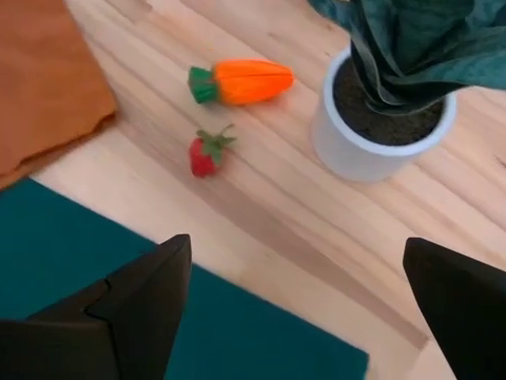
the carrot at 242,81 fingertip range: 22 cm
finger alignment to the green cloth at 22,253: 22 cm left, 10 cm down
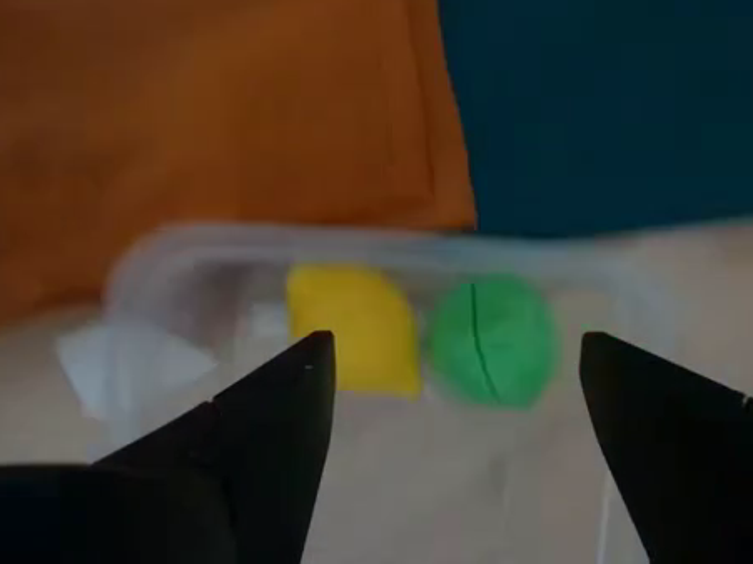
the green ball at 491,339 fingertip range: 8 cm
